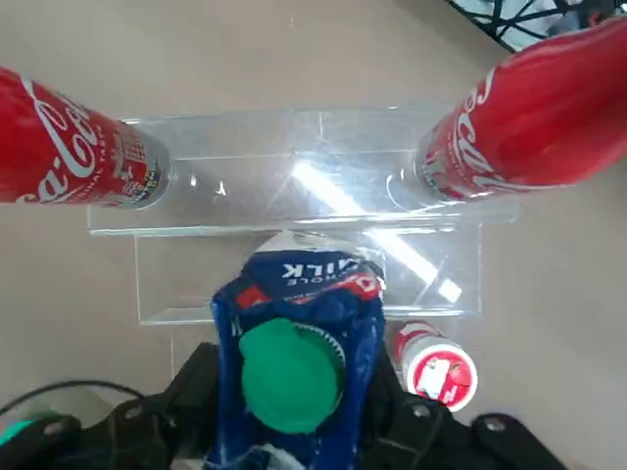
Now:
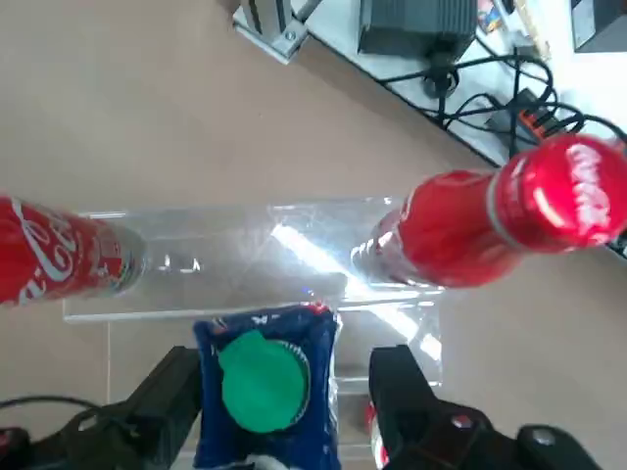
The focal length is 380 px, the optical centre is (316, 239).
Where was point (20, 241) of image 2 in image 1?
[35, 125]
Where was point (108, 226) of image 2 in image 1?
[129, 128]
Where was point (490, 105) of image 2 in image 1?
[554, 7]
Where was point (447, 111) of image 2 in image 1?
[503, 16]
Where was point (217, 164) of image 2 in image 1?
[242, 78]
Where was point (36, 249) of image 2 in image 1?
[53, 134]
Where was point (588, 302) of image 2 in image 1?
out of view
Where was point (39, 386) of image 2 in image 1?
[70, 306]
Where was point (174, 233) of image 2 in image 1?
[202, 142]
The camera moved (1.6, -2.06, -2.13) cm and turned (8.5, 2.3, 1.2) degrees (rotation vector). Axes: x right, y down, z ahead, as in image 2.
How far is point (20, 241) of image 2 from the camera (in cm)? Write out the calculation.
In image 1: (35, 125)
Lens distortion: small
Without the rotation = (35, 125) rotated by (-8.5, -2.3, -1.2) degrees = (18, 188)
Disparity in y = 188 - 241 = -53 px
Pixels from centre = 188 - 239 = -51 px
Depth = (focal length · move down - pixels from centre · move ahead) / disparity = (380 · (-2.06) - (-51) · (-2.13)) / (-53) = (-782.8 - 108.63) / (-53) = -891.43 / (-53) = 16.8 cm
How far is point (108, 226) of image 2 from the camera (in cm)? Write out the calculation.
In image 1: (129, 128)
Lens distortion: small
Without the rotation = (129, 128) rotated by (-8.5, -2.3, -1.2) degrees = (114, 189)
Disparity in y = 189 - 226 = -37 px
Pixels from centre = 189 - 239 = -50 px
Depth = (focal length · move down - pixels from centre · move ahead) / disparity = (380 · (-2.06) - (-50) · (-2.13)) / (-37) = (-782.8 - 106.5) / (-37) = -889.3 / (-37) = 24.0 cm
